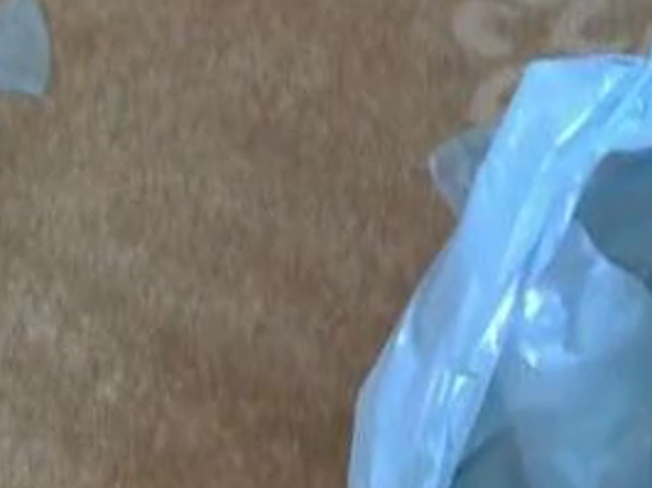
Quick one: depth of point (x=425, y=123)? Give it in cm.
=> 52.5
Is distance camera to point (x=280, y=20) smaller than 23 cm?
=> no
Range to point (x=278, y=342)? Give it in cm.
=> 48.2
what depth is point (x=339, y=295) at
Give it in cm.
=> 49.2
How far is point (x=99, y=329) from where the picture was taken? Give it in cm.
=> 47.7
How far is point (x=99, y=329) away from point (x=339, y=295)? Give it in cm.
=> 14.5
